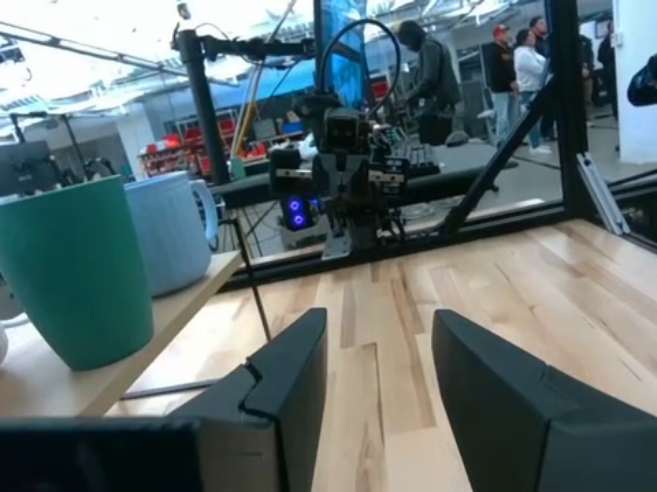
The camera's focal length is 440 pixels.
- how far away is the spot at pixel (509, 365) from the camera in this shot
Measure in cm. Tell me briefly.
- Estimated at 7.3 centimeters.
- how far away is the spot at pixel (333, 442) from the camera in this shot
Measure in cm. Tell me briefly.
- Estimated at 31.8 centimeters.
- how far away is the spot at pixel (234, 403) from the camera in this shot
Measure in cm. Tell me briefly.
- Estimated at 6.1 centimeters.
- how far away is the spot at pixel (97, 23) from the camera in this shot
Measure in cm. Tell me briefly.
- Estimated at 381.1 centimeters.
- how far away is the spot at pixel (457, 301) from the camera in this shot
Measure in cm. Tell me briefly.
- Estimated at 44.8 centimeters.
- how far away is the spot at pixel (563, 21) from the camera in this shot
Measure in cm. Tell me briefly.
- Estimated at 60.6 centimeters.
